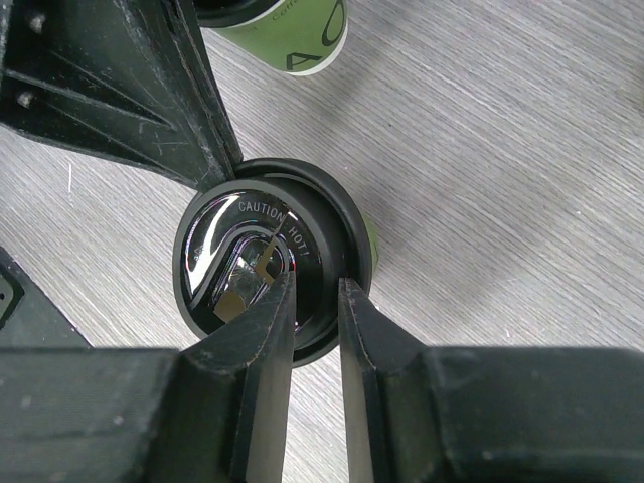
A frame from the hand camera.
Q1. Is the arm lined up on the cup seen at (296,35), give or take 1.8 cm? Write 1 for yes and 0 for no.
A1. 0

Q2. From the fingertips, how far forward (along the gripper axis) is the cup seen at (296,35)? In cm, please. Round it.
A2. 13 cm

